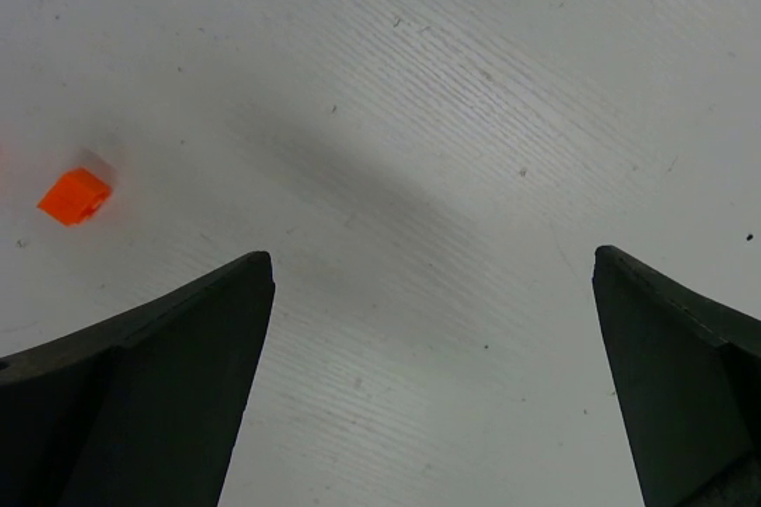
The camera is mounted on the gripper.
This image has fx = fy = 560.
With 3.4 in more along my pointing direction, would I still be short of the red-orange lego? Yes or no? no
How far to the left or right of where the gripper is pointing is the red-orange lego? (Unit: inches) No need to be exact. left: 5
